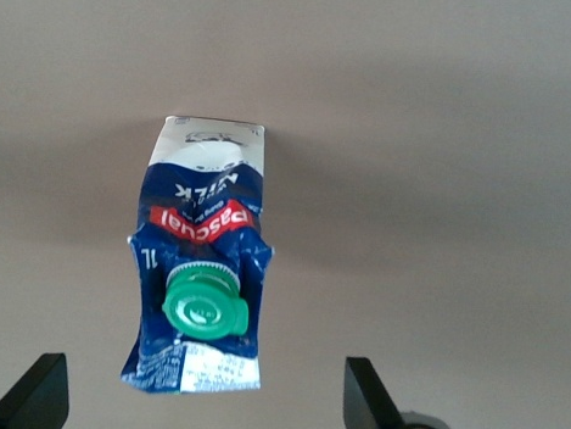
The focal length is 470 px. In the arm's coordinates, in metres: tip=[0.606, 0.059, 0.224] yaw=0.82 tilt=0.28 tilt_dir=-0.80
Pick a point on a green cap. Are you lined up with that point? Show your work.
Green cap: pixel (205, 307)
Where the gripper would land: (215, 311)
Error right in the picture ≈ -0.004 m
Error up in the picture ≈ 0.002 m
Picture right, in the arm's axes = (cos(yaw), sin(yaw)) = (cos(0.82), sin(0.82)) = (0.682, 0.731)
Picture up, in the arm's axes = (-sin(yaw), cos(yaw)) = (-0.731, 0.682)
Move = error right · picture right + error up · picture up = -0.004 · (0.682, 0.731) + 0.002 · (-0.731, 0.682) = (-0.004, -0.002) m
New position = tip + move = (0.606, 0.059) + (-0.004, -0.002) = (0.602, 0.057) m
Distance to move = √((-0.004)² + (-0.002)²) = 0.004 m
Lined up (within 0.02 m)? 0.004 < 0.02, so yes
